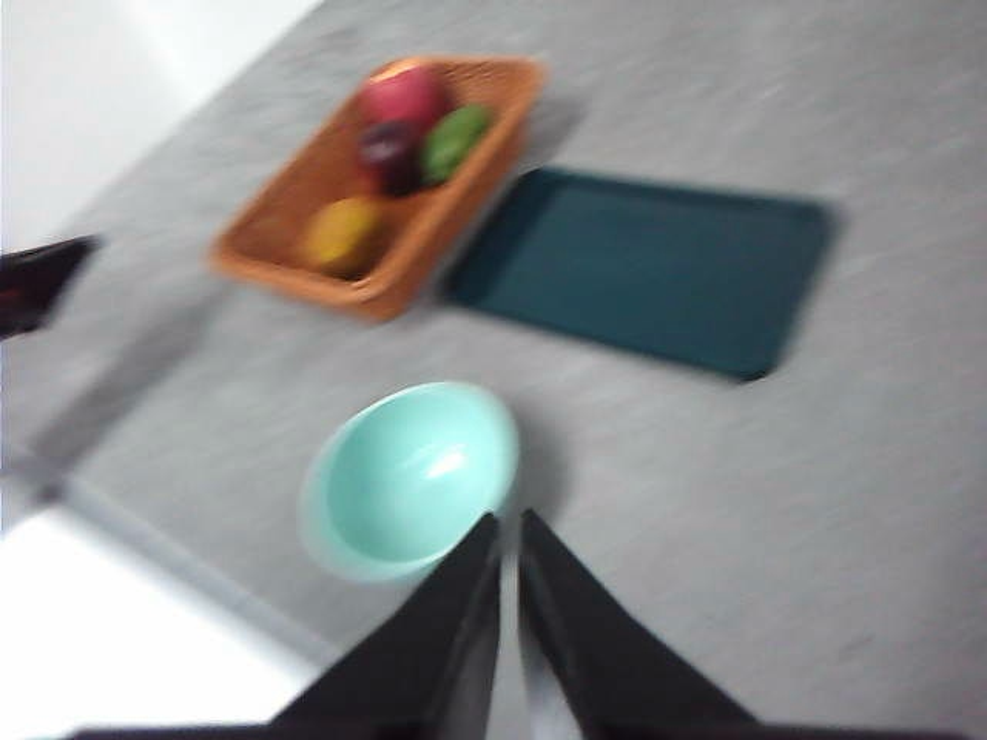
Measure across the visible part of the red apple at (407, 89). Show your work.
Real size ≈ 5.5 cm
Edge pixels: (399, 119), (416, 63)
Apparent size = sqrt((416 - 399)^2 + (119 - 63)^2) = 59 px
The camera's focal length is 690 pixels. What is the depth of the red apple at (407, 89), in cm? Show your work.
Depth = focal length * real size / apparent size = 690 * 5.5 / 59 = 64.3 cm
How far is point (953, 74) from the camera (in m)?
0.563
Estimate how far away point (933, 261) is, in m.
0.461
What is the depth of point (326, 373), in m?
0.546
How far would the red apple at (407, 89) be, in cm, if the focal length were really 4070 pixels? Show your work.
Depth = focal length * real size / apparent size = 4070 * 5.5 / 59 = 379.4 cm
